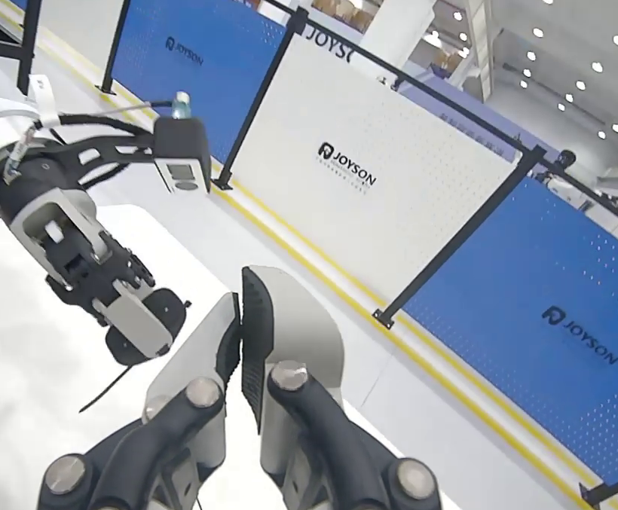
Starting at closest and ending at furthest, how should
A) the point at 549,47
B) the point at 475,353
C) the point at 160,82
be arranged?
the point at 475,353
the point at 160,82
the point at 549,47

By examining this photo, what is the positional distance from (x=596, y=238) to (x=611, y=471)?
2.859 feet

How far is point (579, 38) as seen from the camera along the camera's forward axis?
13.589 feet

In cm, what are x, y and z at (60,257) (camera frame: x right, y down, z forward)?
(-14.2, 0.1, 19.4)

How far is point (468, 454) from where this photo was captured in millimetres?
1624

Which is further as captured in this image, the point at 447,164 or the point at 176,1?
the point at 176,1

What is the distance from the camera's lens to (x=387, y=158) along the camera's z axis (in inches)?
57.38

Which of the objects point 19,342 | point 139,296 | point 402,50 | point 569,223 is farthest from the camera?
point 402,50

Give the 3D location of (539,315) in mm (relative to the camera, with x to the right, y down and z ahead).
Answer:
(789, 205, 1359)

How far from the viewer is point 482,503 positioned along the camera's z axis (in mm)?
1590

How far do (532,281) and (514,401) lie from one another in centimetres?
51.2

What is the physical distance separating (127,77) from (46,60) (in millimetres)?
531

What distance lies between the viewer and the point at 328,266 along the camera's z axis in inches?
65.74

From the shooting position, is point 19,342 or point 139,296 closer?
point 139,296

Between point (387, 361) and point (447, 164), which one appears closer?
point (447, 164)

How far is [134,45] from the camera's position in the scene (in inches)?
66.26

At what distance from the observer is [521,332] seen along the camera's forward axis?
1.404 meters

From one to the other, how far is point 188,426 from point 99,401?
37.2cm

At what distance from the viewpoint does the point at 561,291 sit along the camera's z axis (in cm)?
131.3

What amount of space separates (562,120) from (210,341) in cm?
650.9

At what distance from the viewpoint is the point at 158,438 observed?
0.069 metres

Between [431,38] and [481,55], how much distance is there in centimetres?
68.0

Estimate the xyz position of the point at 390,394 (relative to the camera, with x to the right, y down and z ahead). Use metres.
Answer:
(0.354, 0.605, 1.669)
